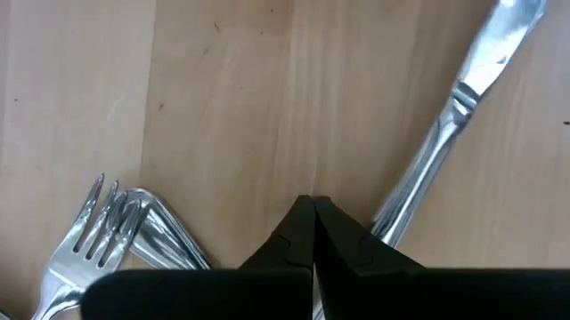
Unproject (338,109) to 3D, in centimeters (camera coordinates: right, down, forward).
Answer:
(1.7, -1.8, 9.5)

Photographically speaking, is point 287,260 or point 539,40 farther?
point 539,40

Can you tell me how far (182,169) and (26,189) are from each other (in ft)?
0.163

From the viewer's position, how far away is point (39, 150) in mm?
90

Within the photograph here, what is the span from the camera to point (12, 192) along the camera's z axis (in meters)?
0.091

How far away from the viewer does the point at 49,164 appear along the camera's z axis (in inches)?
3.56

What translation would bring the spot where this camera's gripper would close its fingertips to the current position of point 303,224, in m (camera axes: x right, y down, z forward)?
(-0.006, -0.002, -0.029)

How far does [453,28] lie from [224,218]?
0.324 feet

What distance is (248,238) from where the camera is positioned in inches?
3.86

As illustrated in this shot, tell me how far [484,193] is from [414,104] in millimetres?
40

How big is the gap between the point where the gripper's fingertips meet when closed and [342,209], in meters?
0.014

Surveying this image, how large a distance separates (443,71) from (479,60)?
12 millimetres

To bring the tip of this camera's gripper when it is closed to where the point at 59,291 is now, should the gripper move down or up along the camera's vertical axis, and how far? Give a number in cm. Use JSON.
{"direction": "down", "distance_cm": 2.3}

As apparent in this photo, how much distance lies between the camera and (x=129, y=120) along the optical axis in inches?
3.56

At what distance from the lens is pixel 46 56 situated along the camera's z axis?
86 millimetres

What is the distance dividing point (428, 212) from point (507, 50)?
0.059 meters

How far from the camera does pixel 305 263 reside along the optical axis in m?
0.060

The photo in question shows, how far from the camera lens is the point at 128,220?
0.093 metres

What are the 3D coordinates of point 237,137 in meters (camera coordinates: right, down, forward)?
(-0.016, -0.008, 0.094)

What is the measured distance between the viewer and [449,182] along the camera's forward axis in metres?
0.099

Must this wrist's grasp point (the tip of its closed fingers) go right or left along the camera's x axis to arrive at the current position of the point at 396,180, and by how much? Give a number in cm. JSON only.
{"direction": "right", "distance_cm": 2.7}

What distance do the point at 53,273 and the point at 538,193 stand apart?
6.56 inches

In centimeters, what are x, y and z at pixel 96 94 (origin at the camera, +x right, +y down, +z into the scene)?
(-5.9, -2.1, 8.9)

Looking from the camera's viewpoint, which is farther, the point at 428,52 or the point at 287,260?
the point at 428,52

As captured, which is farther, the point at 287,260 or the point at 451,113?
the point at 451,113
